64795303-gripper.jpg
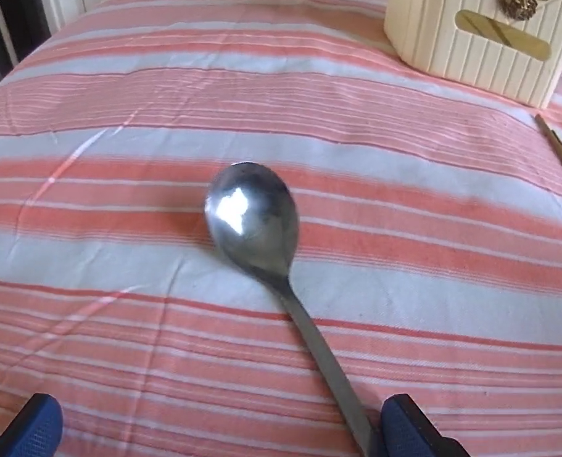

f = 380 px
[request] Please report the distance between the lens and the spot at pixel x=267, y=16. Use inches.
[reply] approximately 14 inches
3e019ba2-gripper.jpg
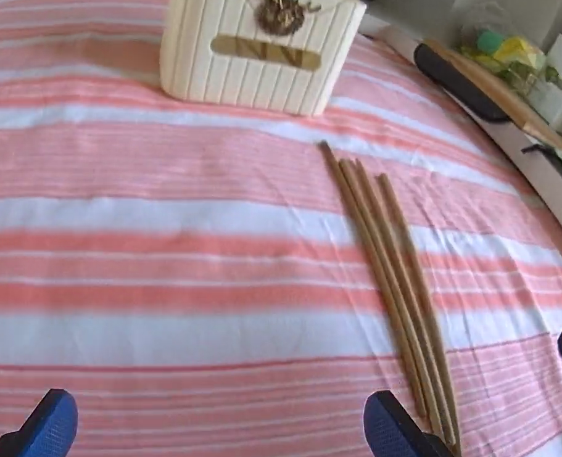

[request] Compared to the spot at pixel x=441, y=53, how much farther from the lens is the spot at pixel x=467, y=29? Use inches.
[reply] approximately 8 inches
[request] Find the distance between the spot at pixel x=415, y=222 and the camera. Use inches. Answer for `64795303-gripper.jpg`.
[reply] approximately 7 inches
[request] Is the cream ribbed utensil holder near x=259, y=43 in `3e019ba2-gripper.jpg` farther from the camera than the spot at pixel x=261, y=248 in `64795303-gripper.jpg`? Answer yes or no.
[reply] yes
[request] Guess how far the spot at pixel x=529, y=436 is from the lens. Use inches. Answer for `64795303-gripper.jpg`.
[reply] approximately 4 inches
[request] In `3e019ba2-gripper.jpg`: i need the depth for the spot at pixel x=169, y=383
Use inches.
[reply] approximately 6 inches
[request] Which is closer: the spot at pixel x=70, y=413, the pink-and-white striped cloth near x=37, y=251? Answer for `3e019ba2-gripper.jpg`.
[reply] the spot at pixel x=70, y=413
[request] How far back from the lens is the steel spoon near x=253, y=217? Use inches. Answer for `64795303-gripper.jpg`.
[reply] approximately 5 inches
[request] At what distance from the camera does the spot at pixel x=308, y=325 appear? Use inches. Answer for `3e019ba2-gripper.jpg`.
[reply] approximately 8 inches
